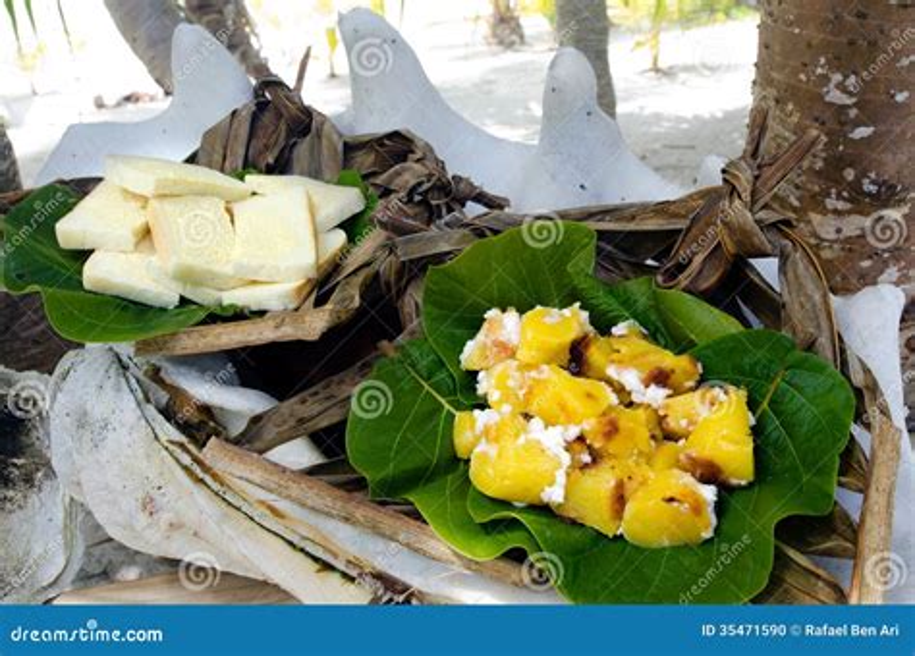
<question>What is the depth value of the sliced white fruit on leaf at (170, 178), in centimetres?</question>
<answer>100.8cm</answer>
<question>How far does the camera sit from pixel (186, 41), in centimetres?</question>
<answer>124.1cm</answer>
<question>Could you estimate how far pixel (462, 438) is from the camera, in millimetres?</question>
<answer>896mm</answer>
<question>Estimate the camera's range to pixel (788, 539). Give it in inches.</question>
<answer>34.0in</answer>
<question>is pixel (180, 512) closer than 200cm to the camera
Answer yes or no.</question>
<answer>Yes</answer>
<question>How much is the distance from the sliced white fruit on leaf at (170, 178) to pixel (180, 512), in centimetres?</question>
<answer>21.9cm</answer>
